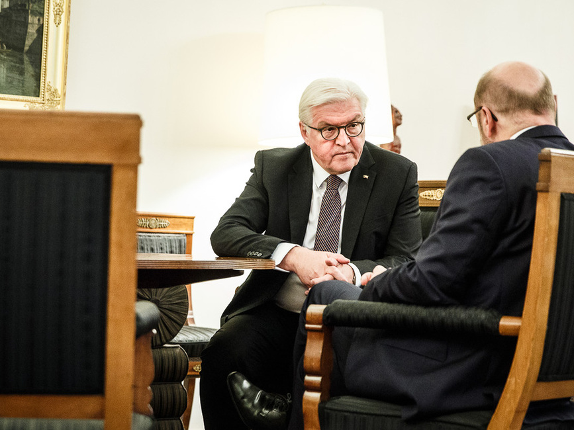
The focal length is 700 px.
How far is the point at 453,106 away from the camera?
5.09 meters

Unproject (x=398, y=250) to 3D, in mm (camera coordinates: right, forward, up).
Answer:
(449, 2801, -142)

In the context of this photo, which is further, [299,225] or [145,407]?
[299,225]

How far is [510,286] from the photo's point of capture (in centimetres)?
174

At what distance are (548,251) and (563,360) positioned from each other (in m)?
0.27

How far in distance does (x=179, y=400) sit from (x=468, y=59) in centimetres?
343

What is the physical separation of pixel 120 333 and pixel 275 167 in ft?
5.64

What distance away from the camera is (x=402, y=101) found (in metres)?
5.02

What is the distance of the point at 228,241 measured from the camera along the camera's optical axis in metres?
2.66

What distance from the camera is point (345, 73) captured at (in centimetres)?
380

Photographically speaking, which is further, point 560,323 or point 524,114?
point 524,114

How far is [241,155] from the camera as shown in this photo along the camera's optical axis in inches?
184

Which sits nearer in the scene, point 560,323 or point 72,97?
point 560,323

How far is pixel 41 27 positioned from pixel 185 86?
0.93m

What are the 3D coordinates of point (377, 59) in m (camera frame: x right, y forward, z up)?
(0.50, 3.89, 0.87)

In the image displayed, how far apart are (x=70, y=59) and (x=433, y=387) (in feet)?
11.4

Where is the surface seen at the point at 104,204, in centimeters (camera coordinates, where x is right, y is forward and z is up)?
(-34, 129, 2)

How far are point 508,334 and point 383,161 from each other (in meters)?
1.38

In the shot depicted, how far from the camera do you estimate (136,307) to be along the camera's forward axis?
147 centimetres

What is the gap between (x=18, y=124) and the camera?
127 cm

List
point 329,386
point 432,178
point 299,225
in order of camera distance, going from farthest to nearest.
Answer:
point 432,178 → point 299,225 → point 329,386

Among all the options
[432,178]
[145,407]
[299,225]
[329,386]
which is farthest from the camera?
[432,178]

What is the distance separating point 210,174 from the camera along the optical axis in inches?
182
